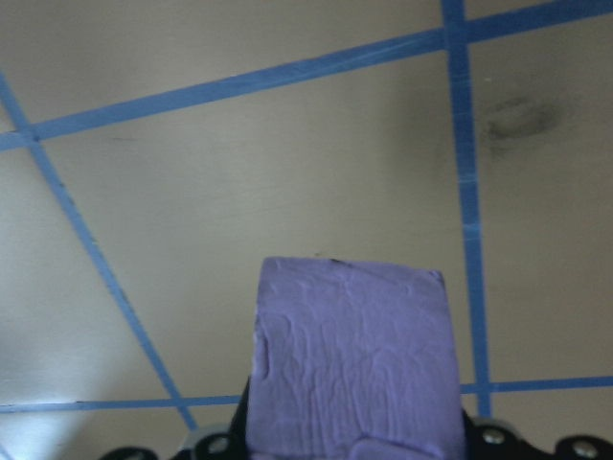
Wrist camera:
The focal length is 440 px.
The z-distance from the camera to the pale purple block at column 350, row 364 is 120 millimetres.
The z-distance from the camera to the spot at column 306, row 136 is 242 millimetres.
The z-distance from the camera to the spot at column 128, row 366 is 364 millimetres.
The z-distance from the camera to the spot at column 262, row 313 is 130 millimetres.
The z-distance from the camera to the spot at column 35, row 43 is 235 millimetres.
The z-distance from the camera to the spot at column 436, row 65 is 214 millimetres.
